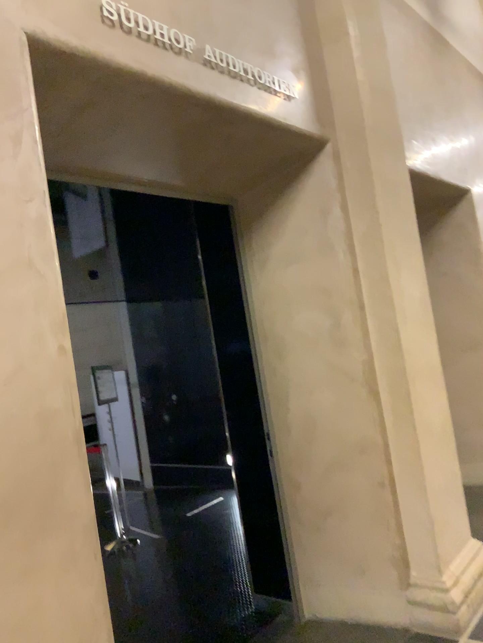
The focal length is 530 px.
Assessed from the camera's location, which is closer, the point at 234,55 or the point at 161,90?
the point at 161,90

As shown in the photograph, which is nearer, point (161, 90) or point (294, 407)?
point (161, 90)

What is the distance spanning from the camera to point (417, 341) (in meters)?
2.99

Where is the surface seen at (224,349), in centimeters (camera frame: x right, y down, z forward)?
(-10, 22, 339)

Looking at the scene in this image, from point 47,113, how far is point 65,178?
451mm

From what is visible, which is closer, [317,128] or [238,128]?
[238,128]

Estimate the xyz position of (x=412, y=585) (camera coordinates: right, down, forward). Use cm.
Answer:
(94, 148, 292)

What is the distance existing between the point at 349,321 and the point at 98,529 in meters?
1.86

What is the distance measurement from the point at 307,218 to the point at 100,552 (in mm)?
2121

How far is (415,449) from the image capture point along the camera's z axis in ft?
9.61

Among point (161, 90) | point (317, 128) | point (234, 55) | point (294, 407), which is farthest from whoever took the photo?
point (294, 407)

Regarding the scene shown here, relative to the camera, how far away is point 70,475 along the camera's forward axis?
4.98 feet

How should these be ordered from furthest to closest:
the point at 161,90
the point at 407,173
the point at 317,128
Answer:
the point at 407,173 → the point at 317,128 → the point at 161,90

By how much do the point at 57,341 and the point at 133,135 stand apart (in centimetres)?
111

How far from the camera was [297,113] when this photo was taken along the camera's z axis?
2789mm

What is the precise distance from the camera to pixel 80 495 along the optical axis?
153cm

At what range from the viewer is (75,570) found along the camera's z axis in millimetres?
1496

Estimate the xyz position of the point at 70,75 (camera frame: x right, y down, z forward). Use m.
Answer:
(-0.59, -0.83, 1.84)

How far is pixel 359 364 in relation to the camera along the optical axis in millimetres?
2986

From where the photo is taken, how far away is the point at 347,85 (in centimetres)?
306

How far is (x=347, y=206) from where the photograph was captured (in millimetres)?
3037

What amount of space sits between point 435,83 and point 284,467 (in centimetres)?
347

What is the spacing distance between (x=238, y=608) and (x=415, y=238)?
2518mm
